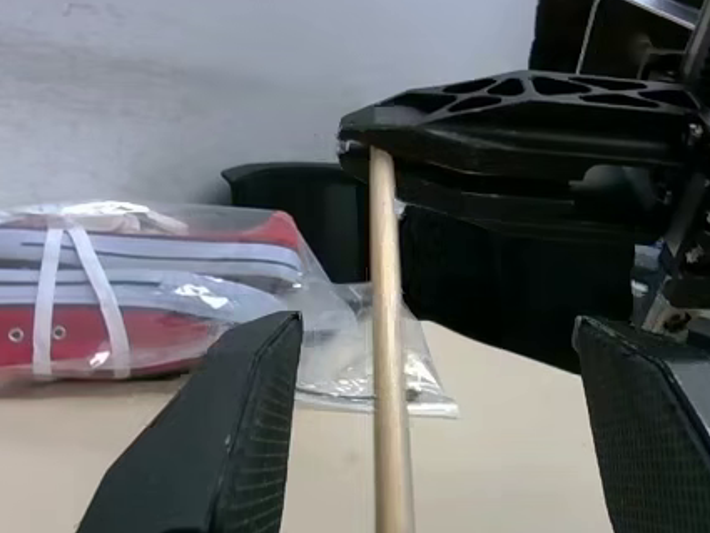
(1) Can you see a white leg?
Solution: no
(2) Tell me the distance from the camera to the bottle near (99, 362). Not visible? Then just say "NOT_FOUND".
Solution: NOT_FOUND
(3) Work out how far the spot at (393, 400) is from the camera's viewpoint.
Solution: I'd estimate 10 centimeters.
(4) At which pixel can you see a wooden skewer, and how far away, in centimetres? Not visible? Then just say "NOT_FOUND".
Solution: (390, 395), 10 centimeters
